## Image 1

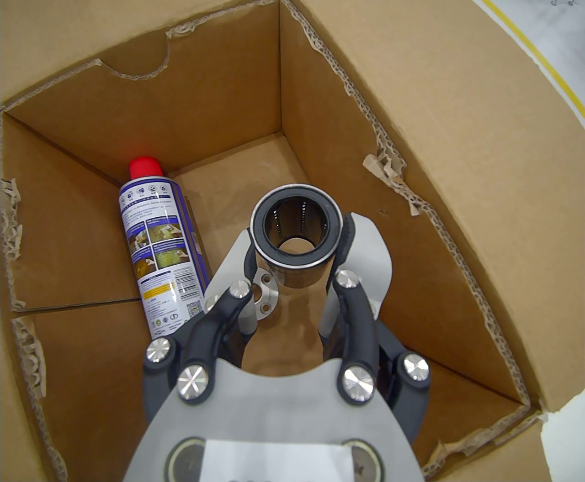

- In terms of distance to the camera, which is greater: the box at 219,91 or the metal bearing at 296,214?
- the box
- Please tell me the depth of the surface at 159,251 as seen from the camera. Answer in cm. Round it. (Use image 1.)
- 20 centimeters
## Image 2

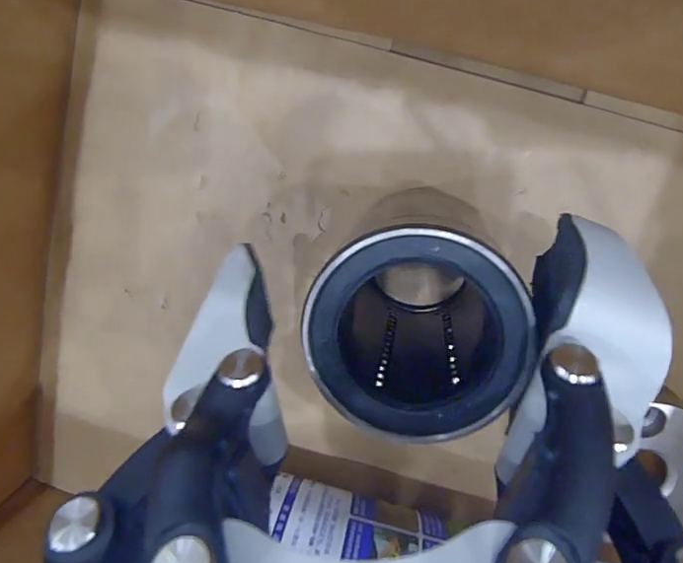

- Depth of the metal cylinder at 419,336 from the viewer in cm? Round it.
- 13 centimeters
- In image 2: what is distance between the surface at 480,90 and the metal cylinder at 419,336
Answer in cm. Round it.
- 8 centimeters
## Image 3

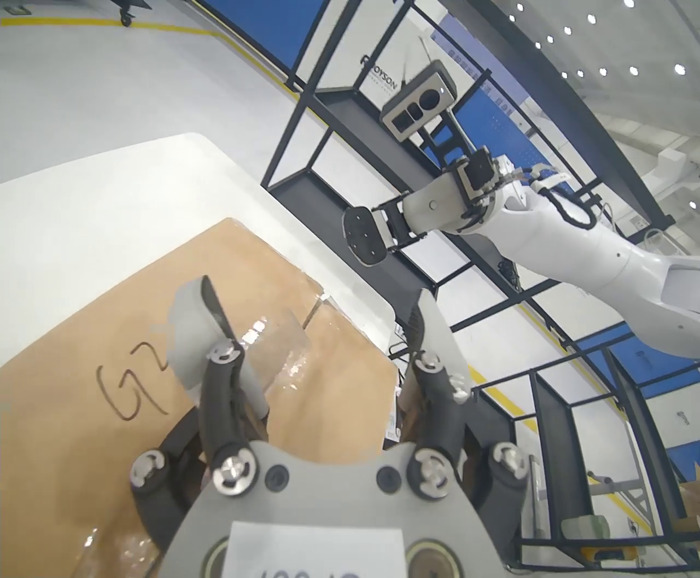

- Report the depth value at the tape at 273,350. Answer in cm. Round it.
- 20 centimeters
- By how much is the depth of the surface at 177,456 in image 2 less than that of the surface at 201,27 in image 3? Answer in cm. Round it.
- 215 centimeters
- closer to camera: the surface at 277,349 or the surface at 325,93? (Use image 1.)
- the surface at 325,93
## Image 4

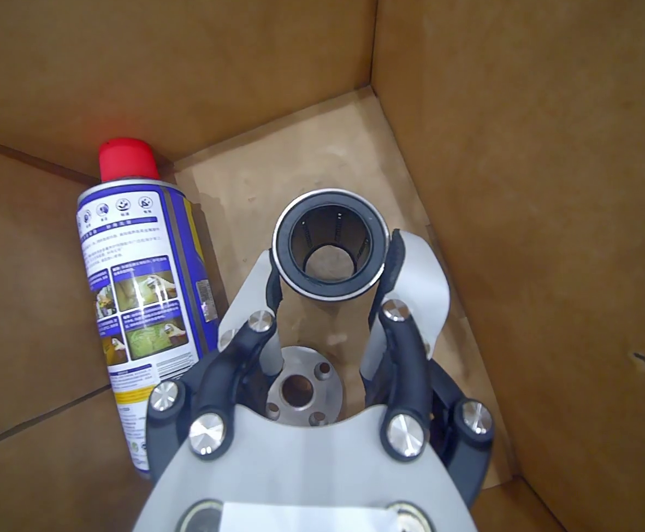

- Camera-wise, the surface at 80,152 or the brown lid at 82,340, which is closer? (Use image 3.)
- the brown lid at 82,340
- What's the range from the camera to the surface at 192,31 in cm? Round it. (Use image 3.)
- 210 centimeters
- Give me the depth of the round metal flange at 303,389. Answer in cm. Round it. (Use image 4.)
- 17 centimeters
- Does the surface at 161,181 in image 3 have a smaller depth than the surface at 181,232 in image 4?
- no
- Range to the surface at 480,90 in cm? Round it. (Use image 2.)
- 14 centimeters
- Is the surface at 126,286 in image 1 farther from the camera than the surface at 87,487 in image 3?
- yes
